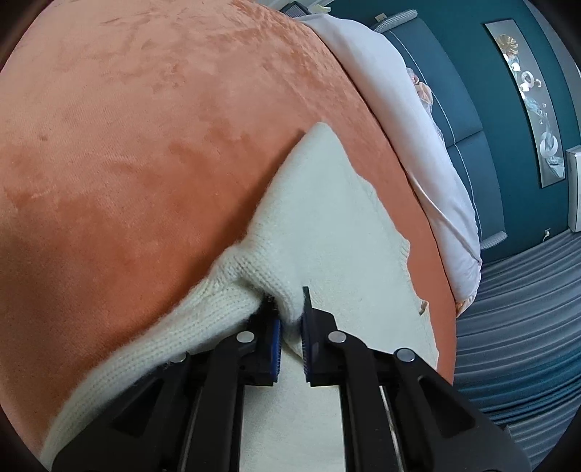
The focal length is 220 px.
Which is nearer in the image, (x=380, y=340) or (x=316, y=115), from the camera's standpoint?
(x=380, y=340)

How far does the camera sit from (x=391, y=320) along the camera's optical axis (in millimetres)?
221

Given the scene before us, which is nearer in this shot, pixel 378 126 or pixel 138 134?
pixel 138 134

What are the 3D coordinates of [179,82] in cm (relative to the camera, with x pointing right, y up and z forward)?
(-6.8, 9.6, 10.2)

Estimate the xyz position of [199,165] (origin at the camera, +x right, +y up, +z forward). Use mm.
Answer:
(-45, 36, 104)

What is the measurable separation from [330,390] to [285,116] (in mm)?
225

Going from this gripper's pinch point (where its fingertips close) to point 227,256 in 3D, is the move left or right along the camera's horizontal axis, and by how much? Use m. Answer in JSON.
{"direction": "left", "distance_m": 0.026}

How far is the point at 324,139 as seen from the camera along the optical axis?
0.196 m

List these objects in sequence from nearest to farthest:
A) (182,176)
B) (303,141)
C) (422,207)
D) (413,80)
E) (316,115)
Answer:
(182,176)
(303,141)
(316,115)
(422,207)
(413,80)

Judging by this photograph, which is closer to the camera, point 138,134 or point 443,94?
point 138,134

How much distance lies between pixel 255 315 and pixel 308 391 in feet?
0.240

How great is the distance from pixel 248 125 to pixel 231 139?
0.94 inches

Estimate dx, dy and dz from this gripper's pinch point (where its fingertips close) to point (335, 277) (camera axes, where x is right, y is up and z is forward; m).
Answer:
(0.035, 0.005, 0.031)

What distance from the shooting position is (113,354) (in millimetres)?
53

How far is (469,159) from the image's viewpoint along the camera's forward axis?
110.2 centimetres

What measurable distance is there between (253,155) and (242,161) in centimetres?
1.2

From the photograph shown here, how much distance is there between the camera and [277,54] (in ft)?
0.711

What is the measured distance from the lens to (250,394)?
0.092m

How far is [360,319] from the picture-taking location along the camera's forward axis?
0.175 m

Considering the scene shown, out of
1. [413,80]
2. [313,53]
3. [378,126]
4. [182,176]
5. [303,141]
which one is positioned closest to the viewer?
[182,176]

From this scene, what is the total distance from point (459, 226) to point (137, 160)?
1.046 metres

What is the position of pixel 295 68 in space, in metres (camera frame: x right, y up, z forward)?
(0.010, 0.229, 0.242)

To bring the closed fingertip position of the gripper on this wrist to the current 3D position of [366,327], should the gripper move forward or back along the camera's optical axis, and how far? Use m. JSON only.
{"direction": "forward", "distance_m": 0.049}

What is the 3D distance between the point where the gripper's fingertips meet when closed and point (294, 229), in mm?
40

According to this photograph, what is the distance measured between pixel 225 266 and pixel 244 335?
1.18 inches

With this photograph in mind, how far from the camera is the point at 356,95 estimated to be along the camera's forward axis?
0.470 meters

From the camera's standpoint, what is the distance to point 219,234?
0.104m
